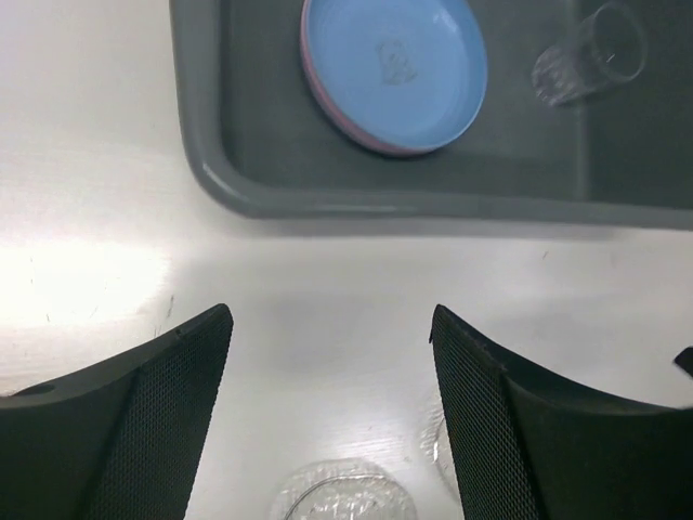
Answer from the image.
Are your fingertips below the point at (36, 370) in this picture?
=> No.
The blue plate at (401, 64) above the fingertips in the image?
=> Yes.
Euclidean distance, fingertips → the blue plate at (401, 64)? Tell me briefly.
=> Distance is 36 cm.
